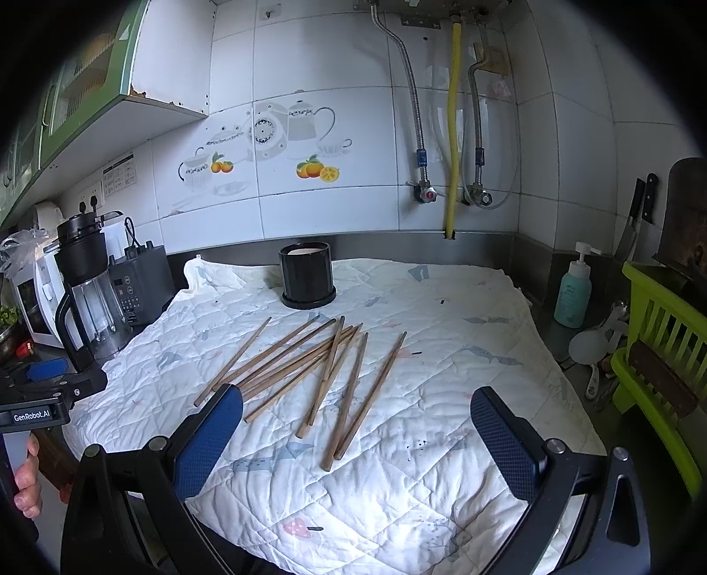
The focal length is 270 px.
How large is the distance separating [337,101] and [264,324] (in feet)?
1.707

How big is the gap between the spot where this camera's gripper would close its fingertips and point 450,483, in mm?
164

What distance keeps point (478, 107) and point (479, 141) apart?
0.090m

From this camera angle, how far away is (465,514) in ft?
0.576

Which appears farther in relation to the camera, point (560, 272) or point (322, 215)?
point (322, 215)

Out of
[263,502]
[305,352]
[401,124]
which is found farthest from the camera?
[401,124]

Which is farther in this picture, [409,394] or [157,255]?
[157,255]

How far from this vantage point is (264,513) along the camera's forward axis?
18.2 cm

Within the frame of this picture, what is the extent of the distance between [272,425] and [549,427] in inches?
12.30

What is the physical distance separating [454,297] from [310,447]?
408mm

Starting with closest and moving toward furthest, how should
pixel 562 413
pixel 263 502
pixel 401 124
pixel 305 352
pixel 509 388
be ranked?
1. pixel 263 502
2. pixel 562 413
3. pixel 509 388
4. pixel 305 352
5. pixel 401 124

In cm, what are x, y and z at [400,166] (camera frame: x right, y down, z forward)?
(10.5, -32.2, 56.4)

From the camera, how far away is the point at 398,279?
1.979 feet

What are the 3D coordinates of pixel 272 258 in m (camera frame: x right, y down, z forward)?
(-0.201, -0.115, 0.636)

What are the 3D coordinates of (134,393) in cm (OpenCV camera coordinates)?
(-33.4, 13.4, 29.5)

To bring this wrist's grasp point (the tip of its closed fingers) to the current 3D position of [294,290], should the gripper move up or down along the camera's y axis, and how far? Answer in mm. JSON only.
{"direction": "up", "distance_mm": 67}

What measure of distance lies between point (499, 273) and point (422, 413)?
0.465m

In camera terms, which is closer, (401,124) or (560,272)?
(560,272)

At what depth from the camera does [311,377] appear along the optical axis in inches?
13.49

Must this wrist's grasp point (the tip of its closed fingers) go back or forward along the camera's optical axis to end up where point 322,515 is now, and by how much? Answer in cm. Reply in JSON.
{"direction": "forward", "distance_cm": 5.6}

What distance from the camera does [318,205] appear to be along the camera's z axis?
0.608 metres

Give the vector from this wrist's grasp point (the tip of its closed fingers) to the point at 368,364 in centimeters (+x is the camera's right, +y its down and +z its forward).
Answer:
(1.8, 4.4, 23.4)

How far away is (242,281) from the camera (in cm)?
64.4

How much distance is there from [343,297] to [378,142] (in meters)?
0.366

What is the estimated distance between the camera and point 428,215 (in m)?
0.614

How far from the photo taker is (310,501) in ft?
0.635

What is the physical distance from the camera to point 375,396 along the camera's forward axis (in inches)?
11.94
